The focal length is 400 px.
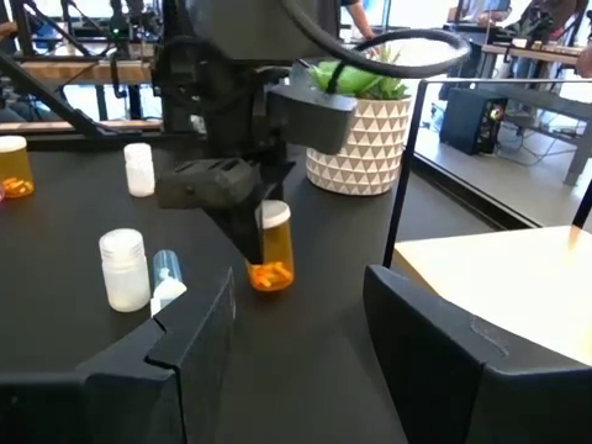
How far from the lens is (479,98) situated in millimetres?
3149

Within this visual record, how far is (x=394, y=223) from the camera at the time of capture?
0.34 meters

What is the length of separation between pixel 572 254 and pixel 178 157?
51.7cm

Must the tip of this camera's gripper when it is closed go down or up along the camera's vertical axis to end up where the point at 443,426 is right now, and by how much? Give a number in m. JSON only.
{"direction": "down", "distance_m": 0.018}

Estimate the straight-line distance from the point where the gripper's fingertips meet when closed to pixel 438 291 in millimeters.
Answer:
209

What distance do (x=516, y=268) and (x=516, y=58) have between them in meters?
3.21

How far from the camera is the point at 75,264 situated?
1.187ft

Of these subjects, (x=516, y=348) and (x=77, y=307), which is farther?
(x=77, y=307)

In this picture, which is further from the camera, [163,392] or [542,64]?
[542,64]

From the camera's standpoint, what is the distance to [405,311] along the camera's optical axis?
8.3 centimetres

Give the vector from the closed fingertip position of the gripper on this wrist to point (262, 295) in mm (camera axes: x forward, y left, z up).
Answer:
(236, 33, -46)

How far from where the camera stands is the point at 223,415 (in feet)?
0.79

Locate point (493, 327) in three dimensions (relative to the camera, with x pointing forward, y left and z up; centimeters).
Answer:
(7.3, -3.5, -1.9)

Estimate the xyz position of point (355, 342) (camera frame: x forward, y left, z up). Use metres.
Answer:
(0.304, -0.044, -0.090)

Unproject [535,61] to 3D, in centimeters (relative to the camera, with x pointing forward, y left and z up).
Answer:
(288.3, -167.6, 112.9)

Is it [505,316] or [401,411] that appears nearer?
[401,411]

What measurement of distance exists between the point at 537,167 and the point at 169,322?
3.58m

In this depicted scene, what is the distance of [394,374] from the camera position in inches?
3.54

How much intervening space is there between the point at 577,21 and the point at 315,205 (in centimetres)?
323.4

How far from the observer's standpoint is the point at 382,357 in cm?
9.5

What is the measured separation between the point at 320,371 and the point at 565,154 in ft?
12.44

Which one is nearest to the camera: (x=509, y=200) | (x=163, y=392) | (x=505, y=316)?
(x=163, y=392)

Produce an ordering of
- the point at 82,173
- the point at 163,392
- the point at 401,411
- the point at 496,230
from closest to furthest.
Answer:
1. the point at 163,392
2. the point at 401,411
3. the point at 496,230
4. the point at 82,173

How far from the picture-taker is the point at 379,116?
1.601 ft

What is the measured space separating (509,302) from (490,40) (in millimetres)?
3473

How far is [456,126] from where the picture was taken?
11.052ft

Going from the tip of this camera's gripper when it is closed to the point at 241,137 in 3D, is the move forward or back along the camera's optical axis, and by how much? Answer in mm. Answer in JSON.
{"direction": "forward", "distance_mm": 164}
